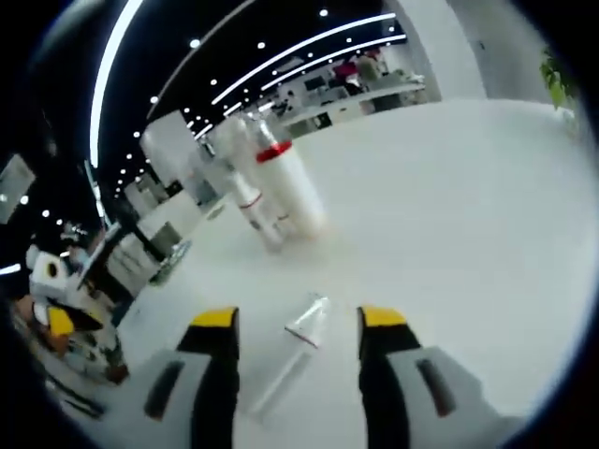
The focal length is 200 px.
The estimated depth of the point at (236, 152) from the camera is 22.5 centimeters.
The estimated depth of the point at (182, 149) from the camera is 371.5 centimeters.
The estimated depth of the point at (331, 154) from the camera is 50.7 centimeters.
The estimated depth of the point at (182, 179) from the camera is 373.3 centimeters.
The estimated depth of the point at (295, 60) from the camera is 435.9 centimeters.
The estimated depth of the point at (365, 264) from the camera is 18.7 centimeters.
